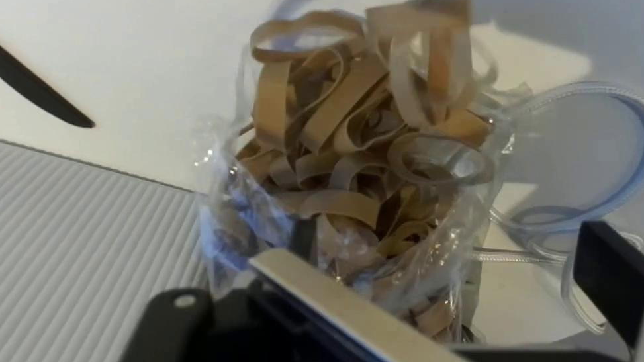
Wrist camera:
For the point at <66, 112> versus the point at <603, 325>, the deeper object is the point at <603, 325>.
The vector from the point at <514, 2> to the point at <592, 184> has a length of 13.1 cm.
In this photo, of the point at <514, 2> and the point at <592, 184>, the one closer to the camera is the point at <514, 2>.
